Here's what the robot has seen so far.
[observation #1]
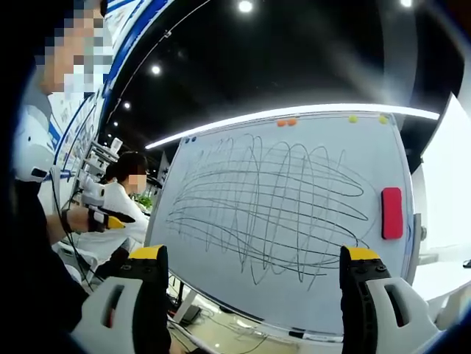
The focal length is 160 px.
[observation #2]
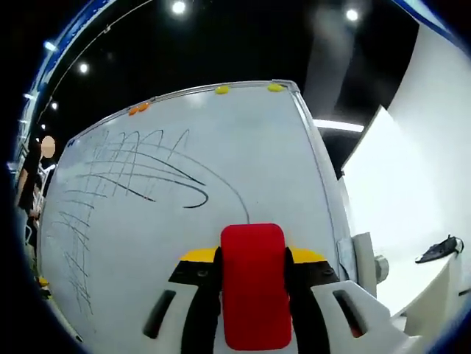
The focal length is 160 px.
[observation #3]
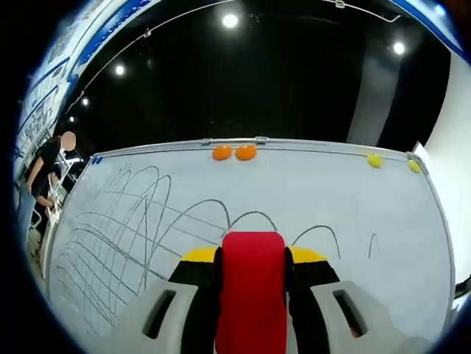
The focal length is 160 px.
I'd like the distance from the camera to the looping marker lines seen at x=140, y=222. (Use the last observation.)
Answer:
15.2 centimetres
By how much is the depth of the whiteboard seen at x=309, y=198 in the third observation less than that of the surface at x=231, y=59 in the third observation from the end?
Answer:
153.8 centimetres
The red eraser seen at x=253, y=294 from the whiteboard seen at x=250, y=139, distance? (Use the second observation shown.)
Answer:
15.9 centimetres
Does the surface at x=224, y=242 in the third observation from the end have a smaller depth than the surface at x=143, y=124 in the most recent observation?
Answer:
yes
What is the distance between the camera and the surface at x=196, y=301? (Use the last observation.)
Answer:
5.2 centimetres
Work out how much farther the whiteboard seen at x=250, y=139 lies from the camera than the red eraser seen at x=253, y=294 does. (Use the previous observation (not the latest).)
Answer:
10.0 centimetres
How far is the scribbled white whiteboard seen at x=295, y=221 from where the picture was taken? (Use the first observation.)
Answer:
34.7 centimetres
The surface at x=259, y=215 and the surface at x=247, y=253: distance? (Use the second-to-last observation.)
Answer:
4.2 centimetres
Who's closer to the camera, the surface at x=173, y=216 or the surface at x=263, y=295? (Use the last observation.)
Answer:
the surface at x=263, y=295
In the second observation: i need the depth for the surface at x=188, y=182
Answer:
15.5 centimetres
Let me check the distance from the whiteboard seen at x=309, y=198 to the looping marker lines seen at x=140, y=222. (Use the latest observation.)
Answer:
20.1 centimetres
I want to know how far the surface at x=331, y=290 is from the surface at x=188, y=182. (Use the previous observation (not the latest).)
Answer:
15.4 centimetres
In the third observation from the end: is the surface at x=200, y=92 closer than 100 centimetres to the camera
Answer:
no
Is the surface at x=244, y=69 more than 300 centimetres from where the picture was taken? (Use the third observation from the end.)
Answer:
no
